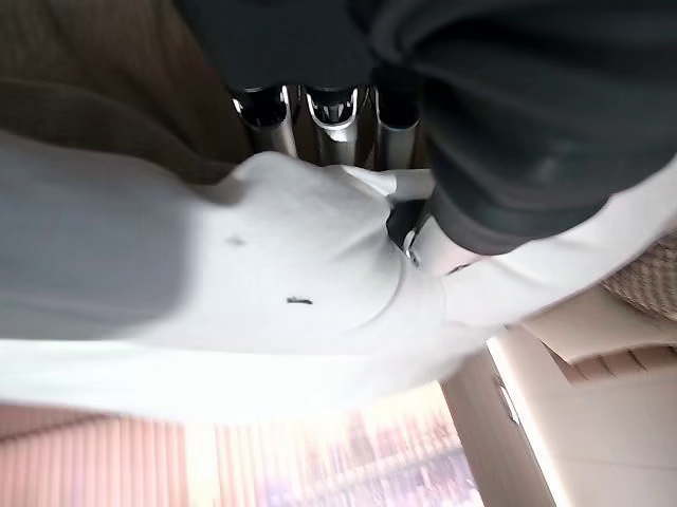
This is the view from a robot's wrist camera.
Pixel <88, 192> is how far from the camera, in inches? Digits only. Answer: 4.0
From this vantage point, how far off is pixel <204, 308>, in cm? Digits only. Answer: 11.9
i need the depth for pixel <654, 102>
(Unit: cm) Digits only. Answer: 5.5
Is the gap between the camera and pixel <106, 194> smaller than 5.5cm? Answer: Nope
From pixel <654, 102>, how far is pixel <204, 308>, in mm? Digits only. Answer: 128
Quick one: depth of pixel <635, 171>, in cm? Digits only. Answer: 7.3
